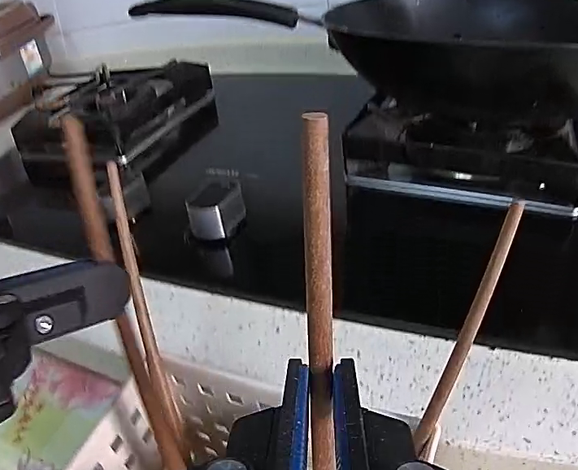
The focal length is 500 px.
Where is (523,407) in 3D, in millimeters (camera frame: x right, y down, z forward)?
(130, 96, 245)

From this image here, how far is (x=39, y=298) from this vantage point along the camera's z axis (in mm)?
134

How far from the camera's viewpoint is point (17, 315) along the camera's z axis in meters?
0.113

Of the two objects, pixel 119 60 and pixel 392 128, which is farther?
pixel 119 60

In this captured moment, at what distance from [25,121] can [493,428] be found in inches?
24.89

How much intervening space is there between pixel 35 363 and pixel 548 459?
456 millimetres

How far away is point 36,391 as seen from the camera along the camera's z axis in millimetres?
418

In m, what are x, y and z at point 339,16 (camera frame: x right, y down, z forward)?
(0.046, -0.211, 0.450)

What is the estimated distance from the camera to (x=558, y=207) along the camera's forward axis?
369mm

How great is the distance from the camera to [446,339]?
295 mm

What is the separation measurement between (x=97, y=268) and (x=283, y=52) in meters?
0.696

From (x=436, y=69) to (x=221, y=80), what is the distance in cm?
49.9

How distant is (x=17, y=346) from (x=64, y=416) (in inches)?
13.58

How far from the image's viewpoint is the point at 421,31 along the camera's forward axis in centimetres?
51.0

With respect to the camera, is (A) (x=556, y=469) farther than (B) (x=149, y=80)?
No

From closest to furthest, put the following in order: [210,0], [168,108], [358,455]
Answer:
1. [358,455]
2. [210,0]
3. [168,108]

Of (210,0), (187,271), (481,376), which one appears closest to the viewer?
(481,376)

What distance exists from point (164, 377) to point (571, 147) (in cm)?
34.1

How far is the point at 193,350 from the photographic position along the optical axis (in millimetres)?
315

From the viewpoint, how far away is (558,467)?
0.706 feet

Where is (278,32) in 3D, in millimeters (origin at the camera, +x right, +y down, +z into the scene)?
(-21, -334, 783)

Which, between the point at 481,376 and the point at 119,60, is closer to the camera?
the point at 481,376

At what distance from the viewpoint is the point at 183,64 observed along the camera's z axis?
2.118ft
